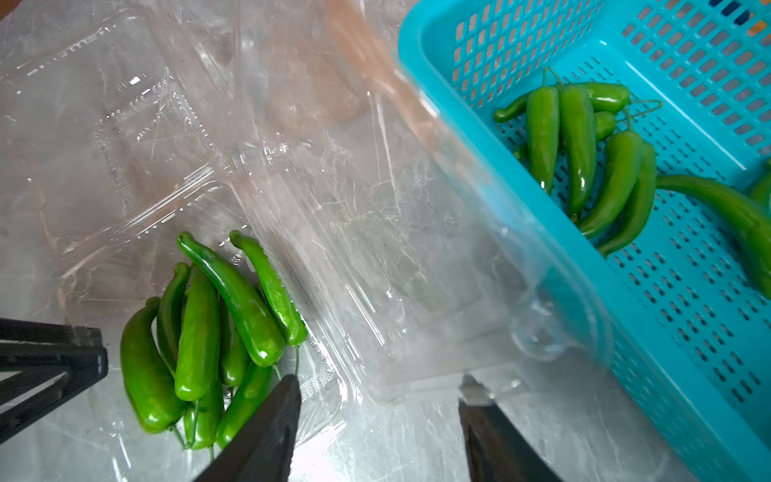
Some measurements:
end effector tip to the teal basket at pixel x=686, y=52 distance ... 337 mm
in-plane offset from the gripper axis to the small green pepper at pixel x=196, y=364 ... Left by 112 mm and down by 52 mm
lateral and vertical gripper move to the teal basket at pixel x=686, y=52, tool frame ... Right by 248 mm and up by 114 mm
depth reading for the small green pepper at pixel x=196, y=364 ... 166 mm
